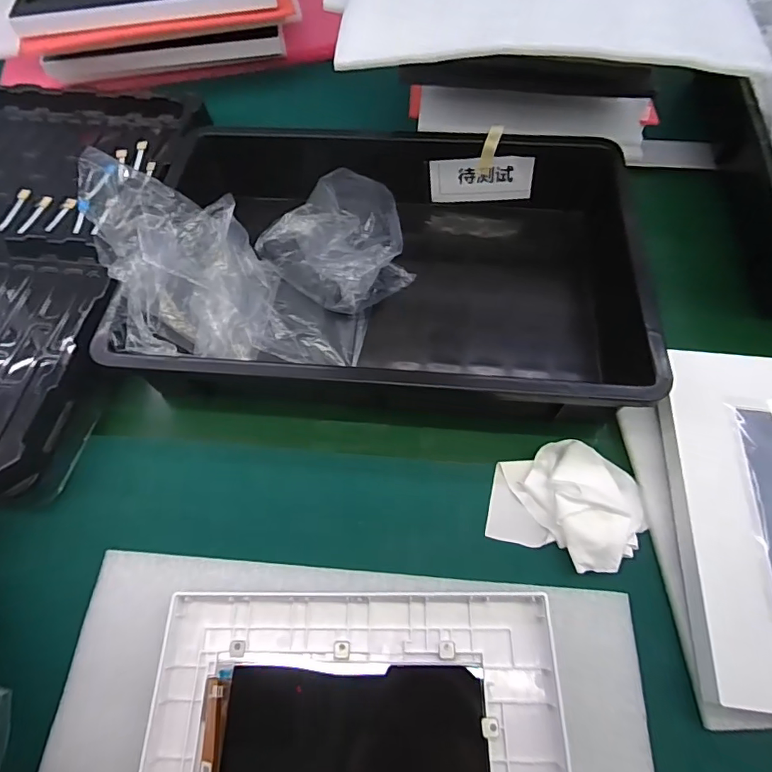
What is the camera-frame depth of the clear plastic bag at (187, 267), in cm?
41.6
